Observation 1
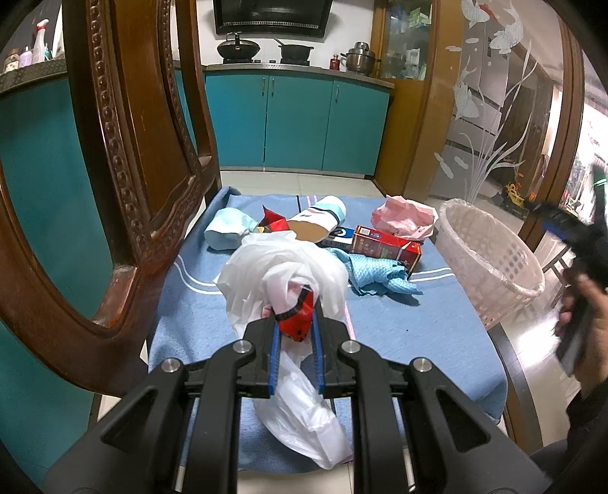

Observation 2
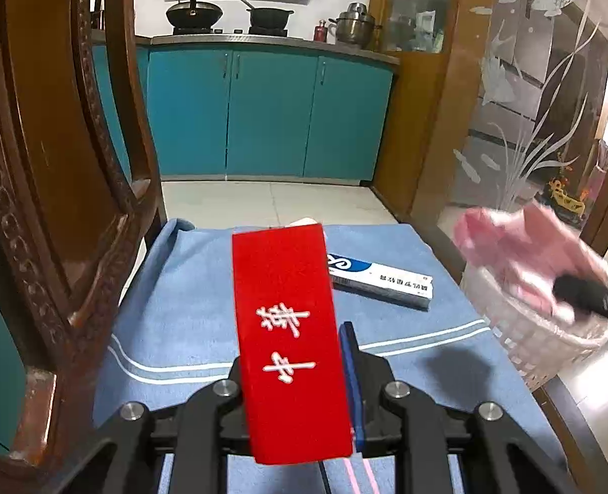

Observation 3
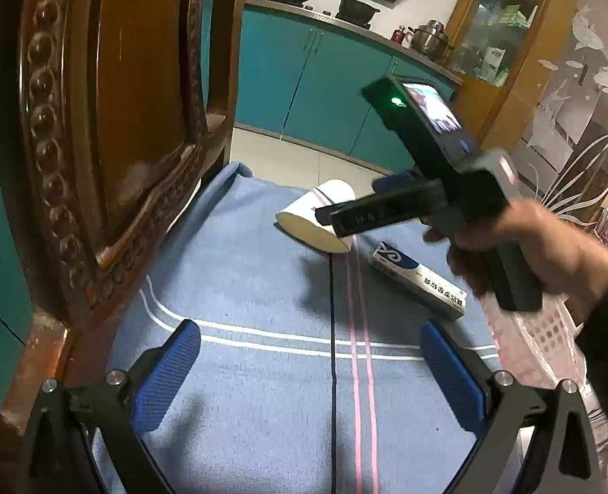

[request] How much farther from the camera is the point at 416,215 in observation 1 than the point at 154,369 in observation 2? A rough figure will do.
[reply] 2in
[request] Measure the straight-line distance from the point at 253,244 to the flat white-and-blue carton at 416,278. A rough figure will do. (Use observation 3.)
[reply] 7in
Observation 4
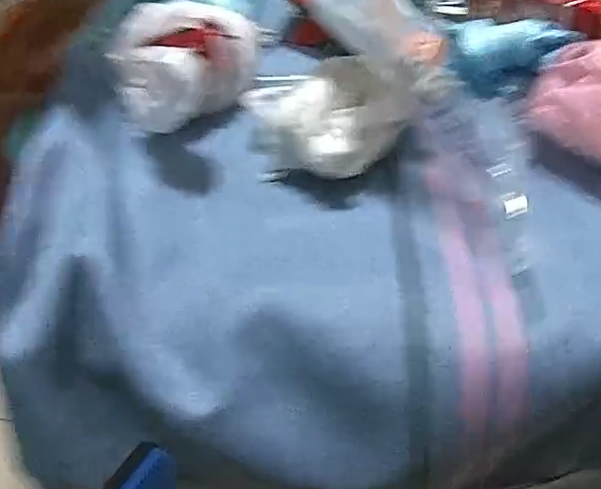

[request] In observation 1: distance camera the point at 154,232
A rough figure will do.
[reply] 7in
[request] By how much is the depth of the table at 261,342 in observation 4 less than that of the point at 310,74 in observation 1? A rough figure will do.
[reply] 40in
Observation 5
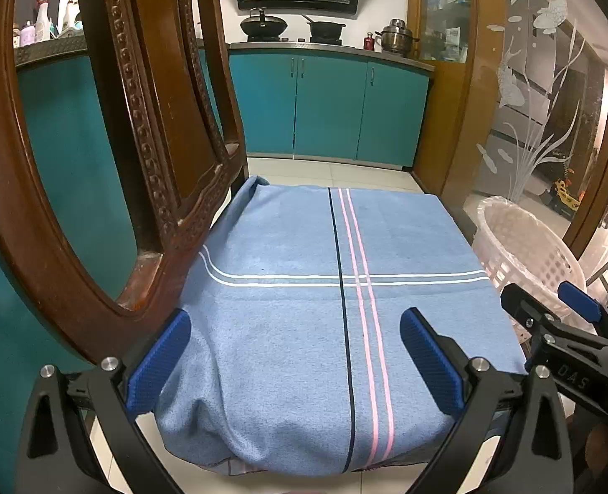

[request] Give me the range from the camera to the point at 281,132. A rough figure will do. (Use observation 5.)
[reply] 59in
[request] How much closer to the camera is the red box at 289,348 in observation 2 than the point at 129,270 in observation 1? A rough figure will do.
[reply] 3in
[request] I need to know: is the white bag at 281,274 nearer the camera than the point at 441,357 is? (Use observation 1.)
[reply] yep
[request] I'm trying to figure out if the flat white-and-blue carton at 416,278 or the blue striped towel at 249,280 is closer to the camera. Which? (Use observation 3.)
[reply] the blue striped towel
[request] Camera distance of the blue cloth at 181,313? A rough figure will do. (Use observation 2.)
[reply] 12in
